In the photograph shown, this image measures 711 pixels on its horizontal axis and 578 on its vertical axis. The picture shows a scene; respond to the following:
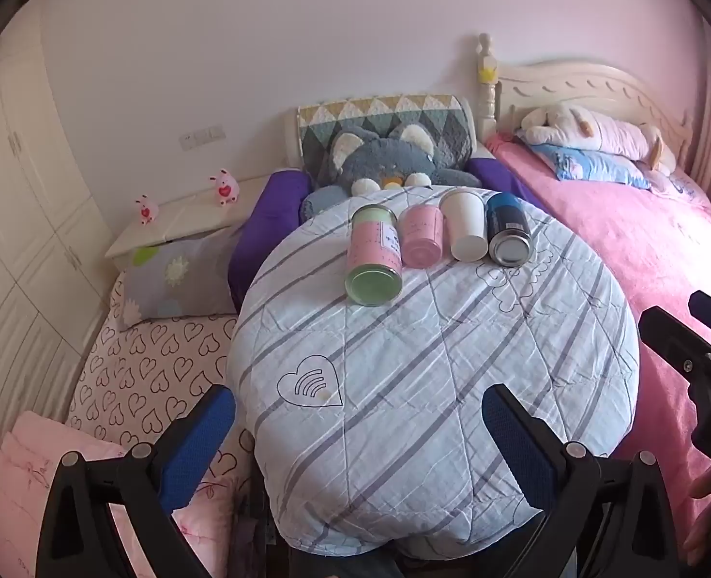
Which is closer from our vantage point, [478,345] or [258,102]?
[478,345]

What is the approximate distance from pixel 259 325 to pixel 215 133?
4.079ft

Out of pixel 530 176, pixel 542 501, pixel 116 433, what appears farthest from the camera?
pixel 530 176

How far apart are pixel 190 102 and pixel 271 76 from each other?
41.2cm

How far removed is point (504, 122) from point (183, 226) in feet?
4.942

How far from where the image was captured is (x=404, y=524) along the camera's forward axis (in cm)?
19.4

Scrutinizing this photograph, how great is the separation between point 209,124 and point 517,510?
1.587 metres

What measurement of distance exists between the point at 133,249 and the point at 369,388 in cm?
139.6

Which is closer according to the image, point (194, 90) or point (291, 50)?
point (291, 50)

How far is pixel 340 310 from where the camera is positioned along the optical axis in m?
0.359

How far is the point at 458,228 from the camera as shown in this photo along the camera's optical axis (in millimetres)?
376

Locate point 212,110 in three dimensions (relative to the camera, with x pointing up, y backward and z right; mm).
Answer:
(828, -1076, -654)

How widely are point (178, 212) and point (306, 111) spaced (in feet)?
2.575

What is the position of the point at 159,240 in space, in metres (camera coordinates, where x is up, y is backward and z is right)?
(0.225, -1.114, -0.870)

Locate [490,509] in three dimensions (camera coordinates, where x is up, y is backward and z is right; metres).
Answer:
(-0.186, -0.183, 0.116)

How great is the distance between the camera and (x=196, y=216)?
1185 mm

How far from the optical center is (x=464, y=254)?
1.273 ft

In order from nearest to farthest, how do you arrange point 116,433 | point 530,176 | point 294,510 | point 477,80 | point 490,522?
1. point 490,522
2. point 294,510
3. point 116,433
4. point 530,176
5. point 477,80

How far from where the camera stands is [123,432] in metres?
0.669

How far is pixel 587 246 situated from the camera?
39.0 centimetres

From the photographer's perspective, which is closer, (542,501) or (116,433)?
(542,501)

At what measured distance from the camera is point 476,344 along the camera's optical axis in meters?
0.301

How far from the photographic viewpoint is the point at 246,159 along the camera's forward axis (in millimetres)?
1263
